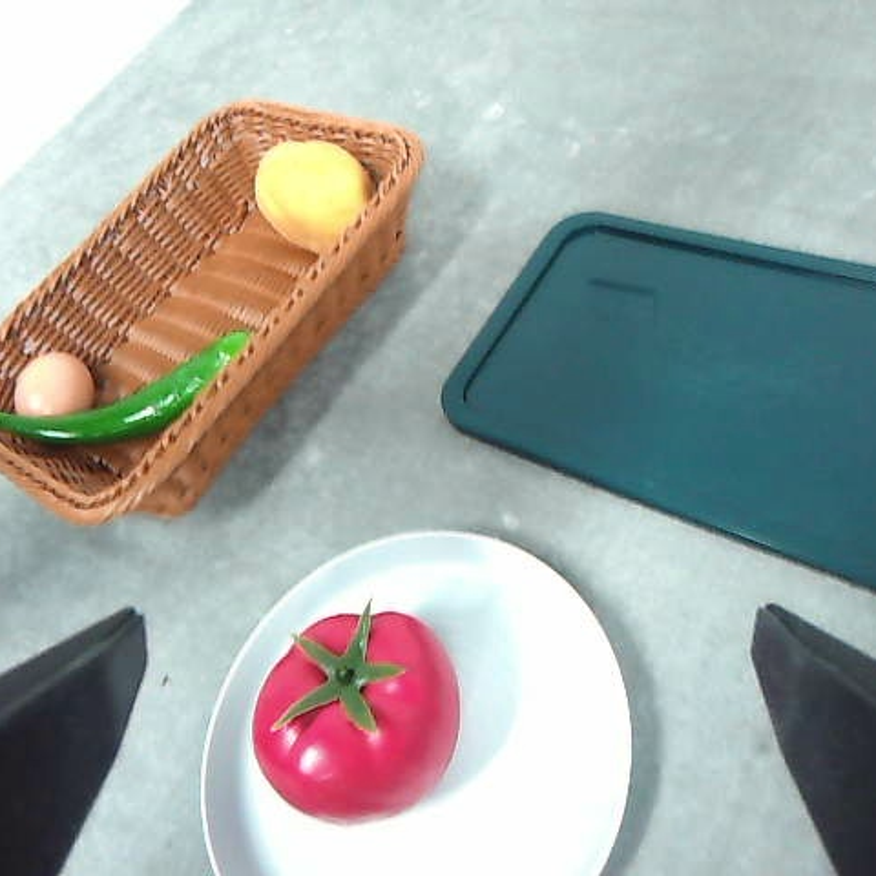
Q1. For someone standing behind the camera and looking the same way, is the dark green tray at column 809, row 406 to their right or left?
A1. right

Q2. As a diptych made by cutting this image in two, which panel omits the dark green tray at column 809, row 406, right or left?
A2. left

